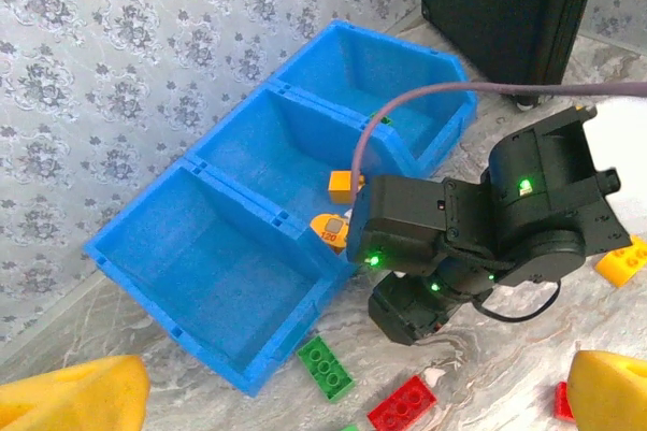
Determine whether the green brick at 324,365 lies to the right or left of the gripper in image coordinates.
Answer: Left
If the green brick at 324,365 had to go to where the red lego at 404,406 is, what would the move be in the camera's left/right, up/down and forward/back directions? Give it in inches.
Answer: Right: 3.2 inches, down: 1.1 inches and back: 1.5 inches
